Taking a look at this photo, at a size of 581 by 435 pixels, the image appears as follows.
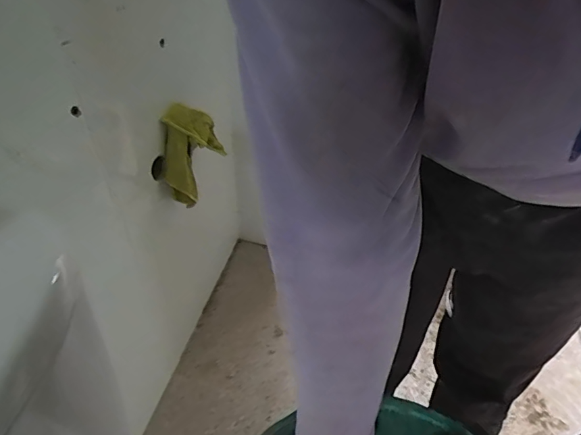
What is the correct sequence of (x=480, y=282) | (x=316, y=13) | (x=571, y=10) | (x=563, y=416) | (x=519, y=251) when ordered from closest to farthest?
(x=571, y=10) → (x=316, y=13) → (x=519, y=251) → (x=480, y=282) → (x=563, y=416)

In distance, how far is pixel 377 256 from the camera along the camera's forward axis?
29.0 centimetres

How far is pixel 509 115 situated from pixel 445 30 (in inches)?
2.11

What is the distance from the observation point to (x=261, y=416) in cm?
97.4

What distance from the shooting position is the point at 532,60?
186 millimetres

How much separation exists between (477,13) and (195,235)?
100.6 centimetres

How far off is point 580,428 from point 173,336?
0.973 metres

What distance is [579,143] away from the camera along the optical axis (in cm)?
21.1

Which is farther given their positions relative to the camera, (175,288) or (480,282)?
(175,288)

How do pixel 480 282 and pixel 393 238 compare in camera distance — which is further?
pixel 480 282

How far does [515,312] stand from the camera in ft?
1.760

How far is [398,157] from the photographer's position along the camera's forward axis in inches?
9.81

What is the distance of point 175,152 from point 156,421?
0.577 metres

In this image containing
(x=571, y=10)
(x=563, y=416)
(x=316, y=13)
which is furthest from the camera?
(x=563, y=416)

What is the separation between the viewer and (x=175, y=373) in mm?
1013

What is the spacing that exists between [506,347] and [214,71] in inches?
29.31

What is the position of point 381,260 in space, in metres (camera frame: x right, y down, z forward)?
(0.061, 0.029, 0.294)

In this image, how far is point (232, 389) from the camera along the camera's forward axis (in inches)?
39.91

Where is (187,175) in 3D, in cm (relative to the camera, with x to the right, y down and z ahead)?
(-18.3, -7.5, 77.4)

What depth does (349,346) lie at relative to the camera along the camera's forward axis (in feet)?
1.078

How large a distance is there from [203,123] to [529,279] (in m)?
0.560

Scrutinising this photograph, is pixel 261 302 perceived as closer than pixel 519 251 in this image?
No

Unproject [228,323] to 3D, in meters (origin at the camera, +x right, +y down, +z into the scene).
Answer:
(-0.160, 0.272, 1.118)
